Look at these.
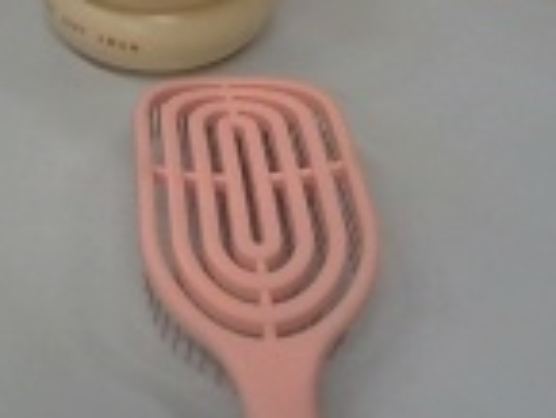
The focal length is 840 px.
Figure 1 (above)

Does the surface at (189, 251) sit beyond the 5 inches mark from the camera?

Yes.

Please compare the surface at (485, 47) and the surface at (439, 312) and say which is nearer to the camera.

Between the surface at (485, 47) and the surface at (439, 312), the one more in the foreground is the surface at (439, 312).

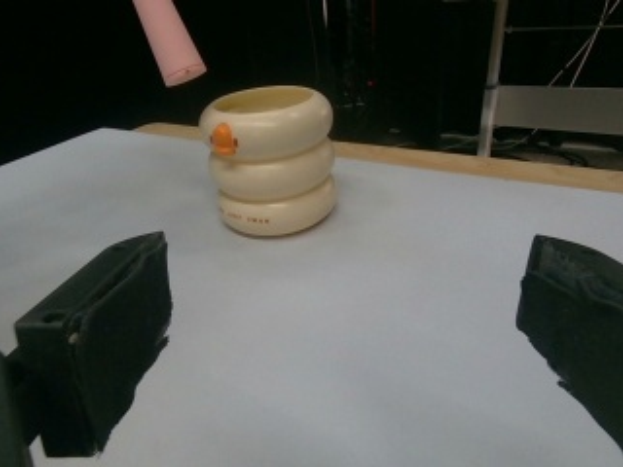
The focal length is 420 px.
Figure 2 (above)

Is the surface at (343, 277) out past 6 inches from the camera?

Yes.

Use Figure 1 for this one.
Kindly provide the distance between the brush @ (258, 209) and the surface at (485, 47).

The real-world distance between the brush @ (258, 209) and the surface at (485, 47) is approximately 6.6 inches.

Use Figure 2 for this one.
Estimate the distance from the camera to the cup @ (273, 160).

The cup @ (273, 160) appears at a camera distance of 11.9 inches.

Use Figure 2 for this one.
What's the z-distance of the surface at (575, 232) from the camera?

The surface at (575, 232) is at a depth of 12.2 inches.

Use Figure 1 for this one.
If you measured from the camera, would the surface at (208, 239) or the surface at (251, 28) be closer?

Of the surface at (251, 28) and the surface at (208, 239), the one nearer the lens is the surface at (208, 239).

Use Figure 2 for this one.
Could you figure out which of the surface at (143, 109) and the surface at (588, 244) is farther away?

Between the surface at (588, 244) and the surface at (143, 109), the one that lies farther from the camera is the surface at (143, 109).

